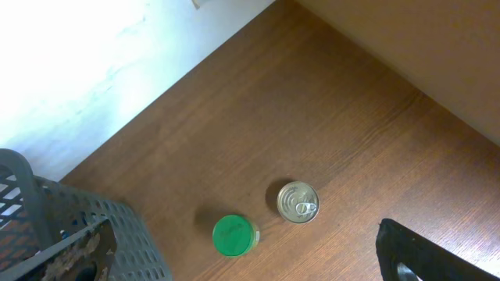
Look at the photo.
[INFO] hand move to the green-lidded jar: left 19 mm, then down 241 mm, then forward 239 mm
[INFO] end effector advance needed to reach the tin can at (298, 195): 306 mm
[INFO] the tin can at (298, 195) left or right of hand: right
